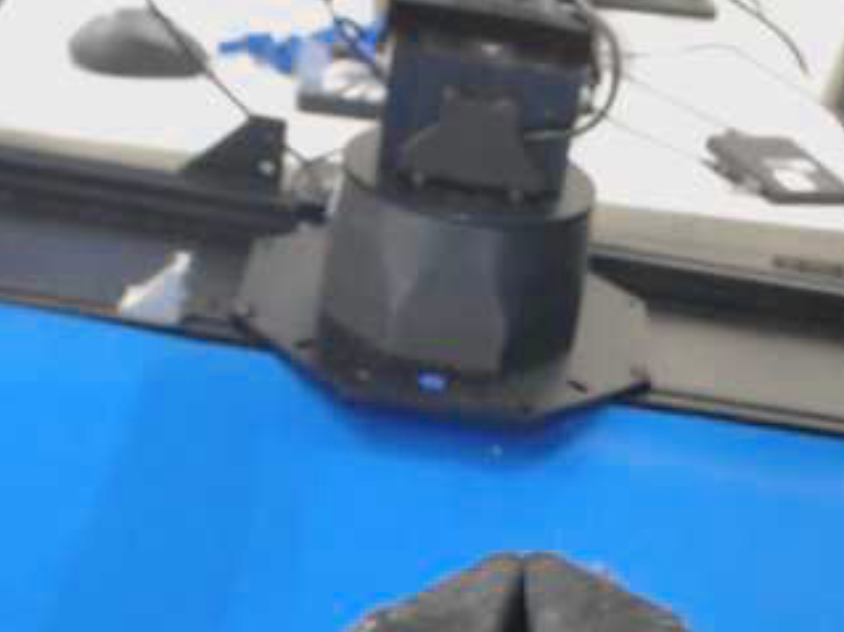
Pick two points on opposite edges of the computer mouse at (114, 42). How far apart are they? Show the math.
True span ~ 8.7 cm
Endpoints: (70, 42), (197, 42)
Apparent span = 197 - 70 = 127 px
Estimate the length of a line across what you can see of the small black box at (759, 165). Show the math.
True span ~ 9.5 cm
Endpoints: (707, 158), (841, 178)
Apparent span = sqrt((841 - 707)**2 + (178 - 158)**2) = 135 px
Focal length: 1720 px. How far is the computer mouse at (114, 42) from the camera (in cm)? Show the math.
Depth = focal length * true span / apparent span = 1720 * 8.7 / 127 = 117.8 cm
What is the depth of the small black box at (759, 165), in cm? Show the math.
Depth = focal length * true span / apparent span = 1720 * 9.5 / 135 = 121.0 cm
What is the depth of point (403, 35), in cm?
73.9
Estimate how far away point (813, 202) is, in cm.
116.5
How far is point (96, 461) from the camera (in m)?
0.689
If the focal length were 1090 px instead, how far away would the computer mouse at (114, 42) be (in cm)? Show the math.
Depth = focal length * true span / apparent span = 1090 * 8.7 / 127 = 74.7 cm
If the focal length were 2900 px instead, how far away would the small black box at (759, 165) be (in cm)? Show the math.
Depth = focal length * true span / apparent span = 2900 * 9.5 / 135 = 204.1 cm
